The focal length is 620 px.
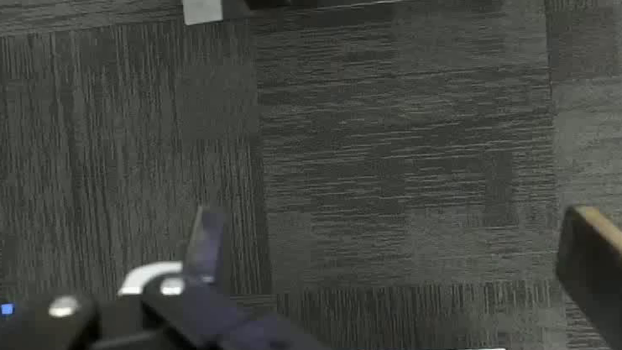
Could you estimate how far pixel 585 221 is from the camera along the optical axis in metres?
0.152

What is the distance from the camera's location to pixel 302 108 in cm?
130.4

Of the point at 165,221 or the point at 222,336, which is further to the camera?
the point at 165,221

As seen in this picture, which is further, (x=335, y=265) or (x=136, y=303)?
(x=335, y=265)

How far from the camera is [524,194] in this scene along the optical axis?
1303mm

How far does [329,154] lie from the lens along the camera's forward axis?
1.307m

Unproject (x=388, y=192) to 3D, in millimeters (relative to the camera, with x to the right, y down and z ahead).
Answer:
(162, 37, 1309)

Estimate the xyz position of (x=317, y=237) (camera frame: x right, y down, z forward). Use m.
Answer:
(0.013, 0.132, 1.317)

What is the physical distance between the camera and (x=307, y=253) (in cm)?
131.9

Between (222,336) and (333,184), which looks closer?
(222,336)

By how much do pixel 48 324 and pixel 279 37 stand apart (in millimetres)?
1240

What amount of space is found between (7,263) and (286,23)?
0.809 metres

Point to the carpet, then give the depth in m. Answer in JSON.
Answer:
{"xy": [117, 115], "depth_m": 1.312}

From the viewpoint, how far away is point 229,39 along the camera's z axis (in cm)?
130.1

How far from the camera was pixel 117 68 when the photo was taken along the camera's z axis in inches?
51.50

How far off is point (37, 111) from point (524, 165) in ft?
3.430

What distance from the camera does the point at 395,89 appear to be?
1298 millimetres

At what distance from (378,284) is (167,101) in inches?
23.53
